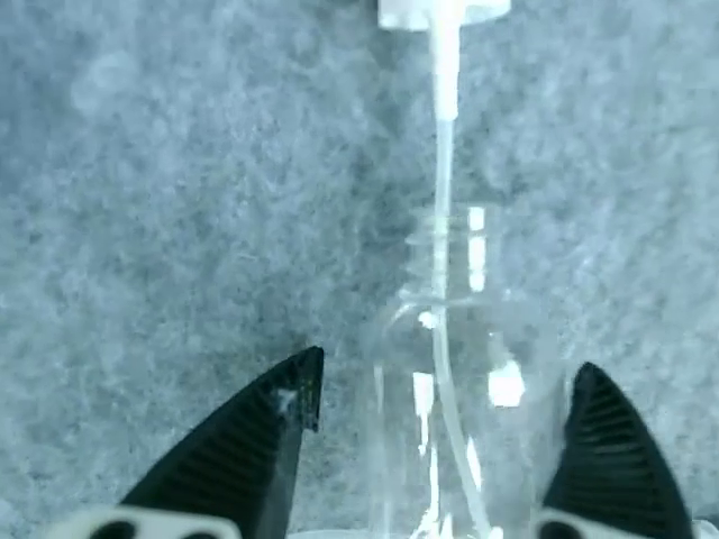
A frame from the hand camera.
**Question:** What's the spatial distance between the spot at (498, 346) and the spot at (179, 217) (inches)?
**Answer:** about 3.0 inches

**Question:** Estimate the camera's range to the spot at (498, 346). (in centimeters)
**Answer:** about 11.7 centimeters

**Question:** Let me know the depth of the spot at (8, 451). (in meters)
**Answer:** about 0.127 meters

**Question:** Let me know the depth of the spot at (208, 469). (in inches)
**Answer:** about 3.4 inches

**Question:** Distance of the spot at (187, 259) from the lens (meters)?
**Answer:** about 0.114 meters

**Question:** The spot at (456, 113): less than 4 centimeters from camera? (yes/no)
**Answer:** no

